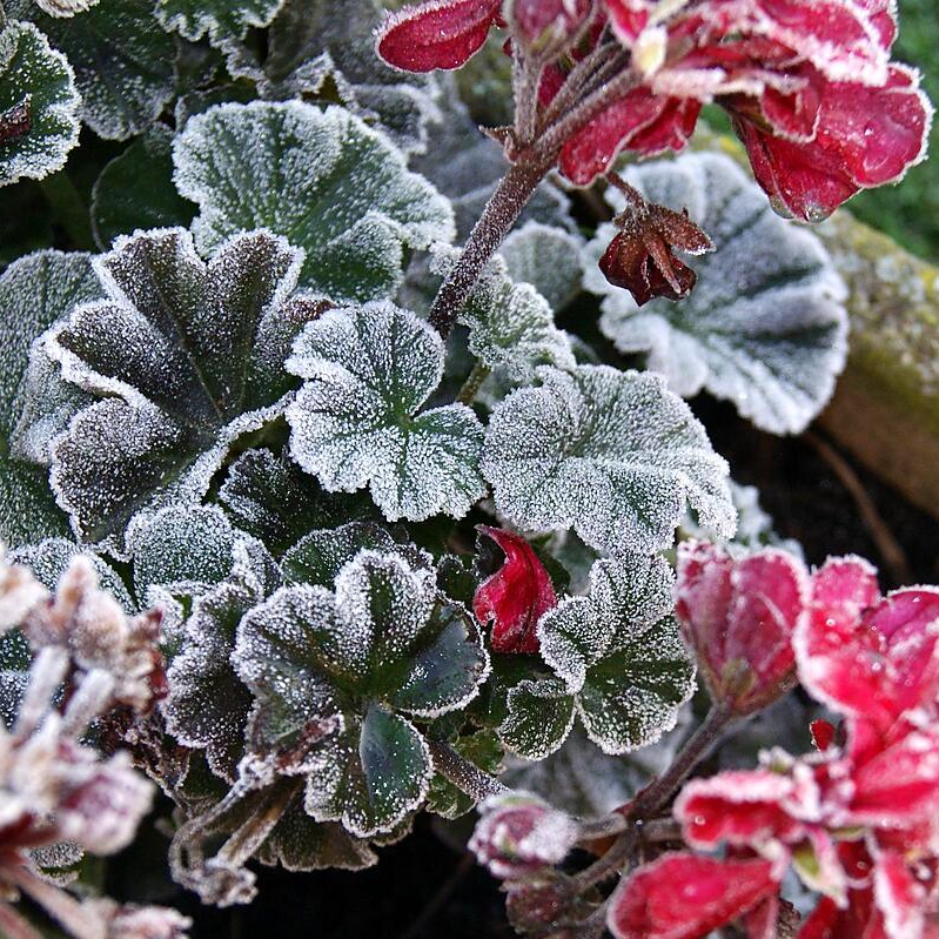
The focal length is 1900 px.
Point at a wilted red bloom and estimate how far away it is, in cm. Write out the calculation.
Pixel: (514, 595)
Edges: (511, 531), (515, 651)
Span in pixels = √((515 − 511)² + (651 − 531)²) = 120 px
True span ≈ 2.3 cm
Depth = focal length × true span / span in pixels = 1900 × 2.3 / 120 = 36.4 cm
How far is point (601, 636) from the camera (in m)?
0.353
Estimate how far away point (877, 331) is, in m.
0.471
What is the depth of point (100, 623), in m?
0.300
